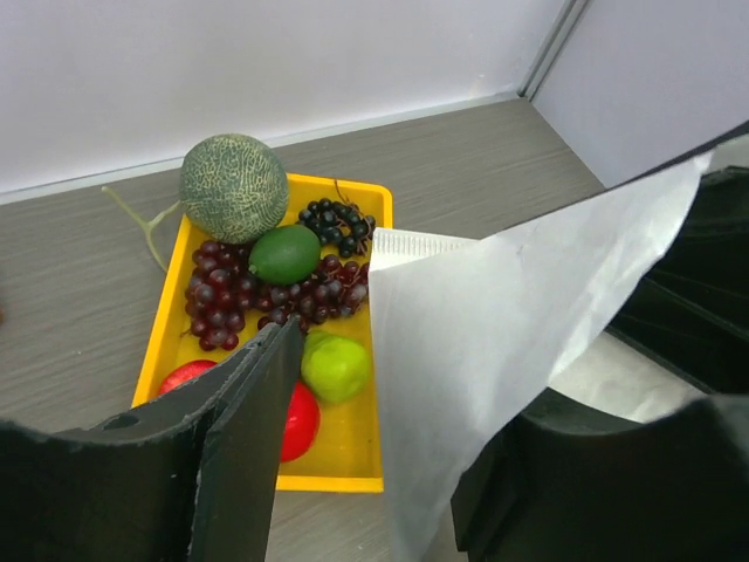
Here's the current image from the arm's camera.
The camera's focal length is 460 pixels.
The melon is roughly 4.4 inches across.
The paper located at x=482, y=342 lies at a distance from the yellow tray located at x=342, y=463 of about 16.9 inches.
Of the yellow tray and the paper located at x=482, y=342, the one farther from the camera is the yellow tray.
